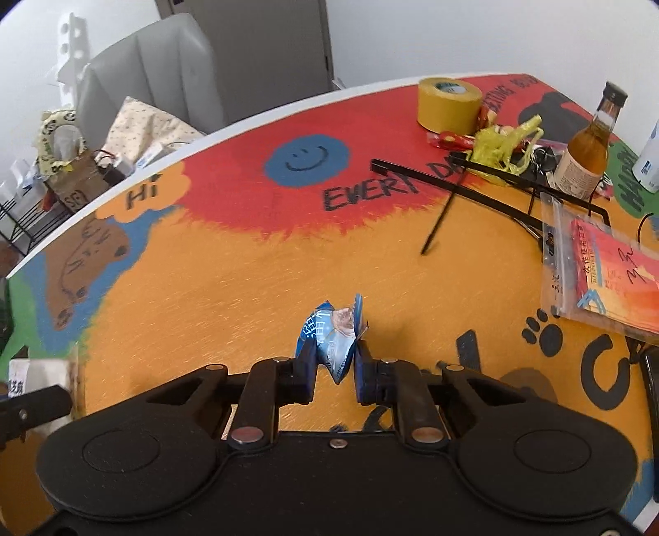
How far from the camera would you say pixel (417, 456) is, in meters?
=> It's roughly 0.051m from the lens.
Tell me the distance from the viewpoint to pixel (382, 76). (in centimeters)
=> The camera is 115.6cm from pixel (382, 76).
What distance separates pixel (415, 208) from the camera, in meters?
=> I'd say 0.277m.
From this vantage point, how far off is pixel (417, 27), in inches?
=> Somewhere near 30.1in.
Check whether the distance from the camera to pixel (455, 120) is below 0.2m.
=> no
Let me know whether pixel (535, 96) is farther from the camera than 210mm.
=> yes
